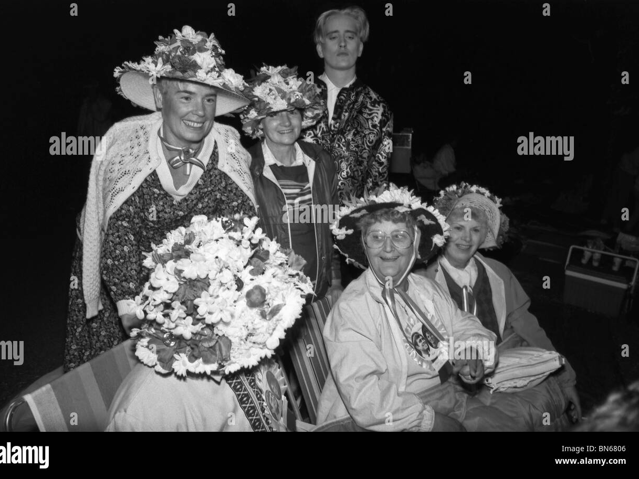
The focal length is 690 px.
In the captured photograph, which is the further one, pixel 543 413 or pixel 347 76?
pixel 347 76

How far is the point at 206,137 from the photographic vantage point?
10.8 feet

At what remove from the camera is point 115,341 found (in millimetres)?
3493

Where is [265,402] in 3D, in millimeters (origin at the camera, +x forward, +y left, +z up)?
(2863, 226, -681)

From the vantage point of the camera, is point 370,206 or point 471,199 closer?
point 370,206

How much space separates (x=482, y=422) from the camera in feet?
9.98

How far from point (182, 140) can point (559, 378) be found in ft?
7.11

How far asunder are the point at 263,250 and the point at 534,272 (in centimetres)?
351

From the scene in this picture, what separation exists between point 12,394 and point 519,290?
2.92 metres

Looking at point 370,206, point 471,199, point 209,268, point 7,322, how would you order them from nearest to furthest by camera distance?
1. point 209,268
2. point 370,206
3. point 471,199
4. point 7,322

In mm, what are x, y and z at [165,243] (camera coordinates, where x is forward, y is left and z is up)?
(2592, 584, -14)

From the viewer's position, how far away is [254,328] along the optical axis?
2.59 meters

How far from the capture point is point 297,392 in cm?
383

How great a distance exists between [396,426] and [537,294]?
118 inches

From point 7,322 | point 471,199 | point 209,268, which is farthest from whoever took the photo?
point 7,322

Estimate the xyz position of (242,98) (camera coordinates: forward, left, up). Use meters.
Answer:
(3.40, 0.38, 0.70)

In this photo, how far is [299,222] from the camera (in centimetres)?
370

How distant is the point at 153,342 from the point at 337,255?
1605mm

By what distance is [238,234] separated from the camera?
2.63 meters

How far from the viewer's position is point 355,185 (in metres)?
3.98

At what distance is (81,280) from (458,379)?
1893 mm

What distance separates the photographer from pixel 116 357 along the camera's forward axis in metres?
2.79

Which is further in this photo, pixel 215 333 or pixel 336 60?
pixel 336 60
